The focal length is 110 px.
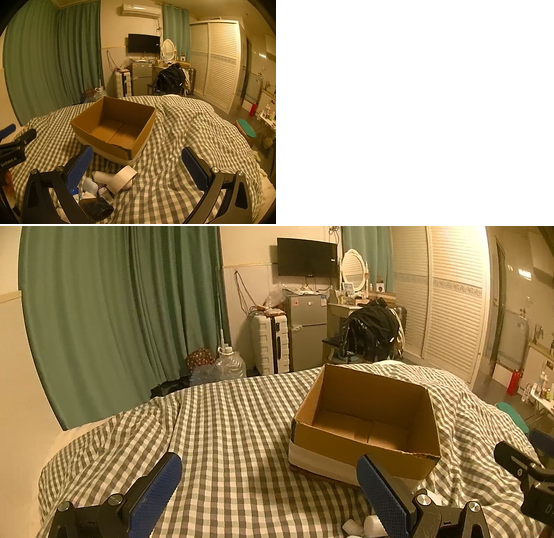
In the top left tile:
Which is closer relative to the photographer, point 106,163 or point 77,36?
point 106,163

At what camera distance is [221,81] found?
5.758 ft

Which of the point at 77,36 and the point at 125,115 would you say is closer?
the point at 125,115

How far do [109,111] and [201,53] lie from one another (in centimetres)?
284.0

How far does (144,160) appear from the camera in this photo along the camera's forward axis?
1.007 feet

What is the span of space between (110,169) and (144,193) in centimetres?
14.4

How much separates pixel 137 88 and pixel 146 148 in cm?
184.7

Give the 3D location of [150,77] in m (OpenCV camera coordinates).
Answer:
(0.244, -0.763, 2.073)

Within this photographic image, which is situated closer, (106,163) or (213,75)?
(106,163)

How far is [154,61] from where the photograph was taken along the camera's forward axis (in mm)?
2222

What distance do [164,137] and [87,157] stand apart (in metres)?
0.350

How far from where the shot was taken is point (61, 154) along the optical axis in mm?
295

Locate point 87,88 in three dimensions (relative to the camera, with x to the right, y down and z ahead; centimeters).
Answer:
(-119.1, -61.5, 222.9)

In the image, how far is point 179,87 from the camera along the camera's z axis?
4.486 feet

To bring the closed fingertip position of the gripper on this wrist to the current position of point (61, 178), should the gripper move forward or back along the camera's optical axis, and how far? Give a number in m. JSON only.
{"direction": "back", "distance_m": 0.080}

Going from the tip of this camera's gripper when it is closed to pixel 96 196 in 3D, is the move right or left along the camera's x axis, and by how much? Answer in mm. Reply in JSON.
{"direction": "left", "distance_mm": 112}

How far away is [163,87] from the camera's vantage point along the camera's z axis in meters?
1.454

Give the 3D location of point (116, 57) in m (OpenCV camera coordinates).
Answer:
(-0.457, -1.227, 2.008)

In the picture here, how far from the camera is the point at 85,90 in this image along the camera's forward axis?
7.284ft

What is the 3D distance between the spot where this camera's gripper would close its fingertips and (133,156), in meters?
0.141

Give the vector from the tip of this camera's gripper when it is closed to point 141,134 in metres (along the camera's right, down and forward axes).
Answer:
(0.007, 0.014, 0.142)

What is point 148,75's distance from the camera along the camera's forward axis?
2.042 meters

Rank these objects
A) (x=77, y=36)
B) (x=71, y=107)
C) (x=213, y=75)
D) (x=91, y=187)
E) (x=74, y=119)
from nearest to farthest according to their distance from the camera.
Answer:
1. (x=91, y=187)
2. (x=74, y=119)
3. (x=71, y=107)
4. (x=77, y=36)
5. (x=213, y=75)

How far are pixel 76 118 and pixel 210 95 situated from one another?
9.125 feet

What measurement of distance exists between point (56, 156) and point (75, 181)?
34.5 cm

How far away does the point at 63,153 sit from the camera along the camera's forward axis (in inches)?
11.89

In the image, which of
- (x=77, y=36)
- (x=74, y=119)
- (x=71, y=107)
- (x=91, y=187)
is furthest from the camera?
(x=77, y=36)
